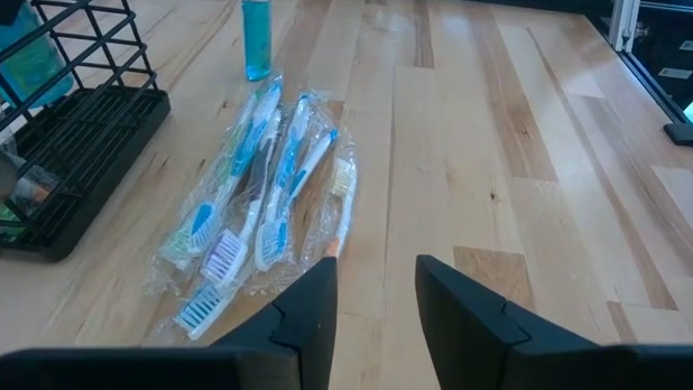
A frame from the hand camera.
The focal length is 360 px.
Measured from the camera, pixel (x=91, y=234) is 21.8 centimetres away.
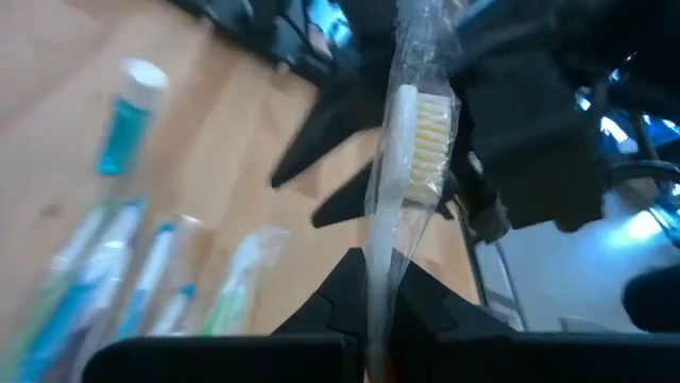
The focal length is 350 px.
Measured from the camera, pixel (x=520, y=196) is 12.7 centimetres away.
